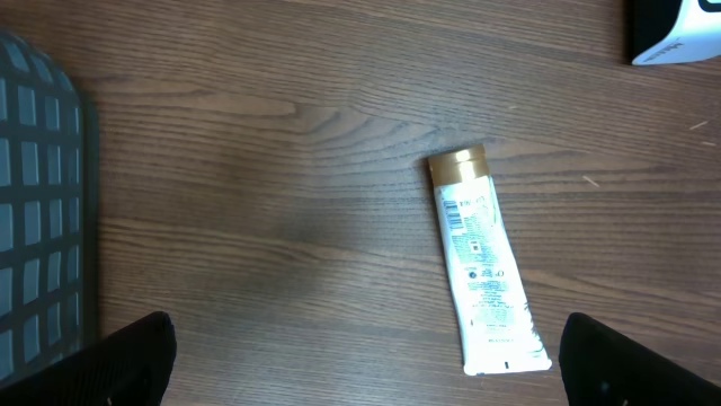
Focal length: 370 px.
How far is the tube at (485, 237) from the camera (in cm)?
32.8
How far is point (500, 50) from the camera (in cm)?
33.8
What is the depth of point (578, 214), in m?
0.355
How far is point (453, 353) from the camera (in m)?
0.353
